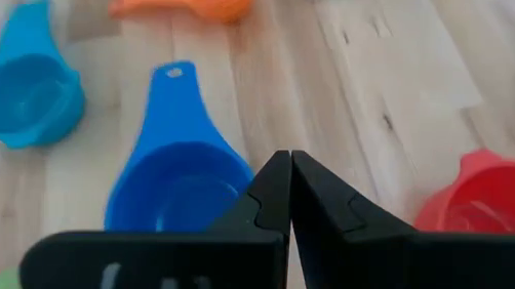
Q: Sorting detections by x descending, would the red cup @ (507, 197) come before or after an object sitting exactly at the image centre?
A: Before.
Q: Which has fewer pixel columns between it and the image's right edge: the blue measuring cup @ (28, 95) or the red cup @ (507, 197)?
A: The red cup.
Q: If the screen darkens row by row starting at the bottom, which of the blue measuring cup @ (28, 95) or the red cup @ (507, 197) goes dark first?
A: The red cup.
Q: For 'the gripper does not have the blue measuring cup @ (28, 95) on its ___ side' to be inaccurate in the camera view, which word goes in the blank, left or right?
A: Left.
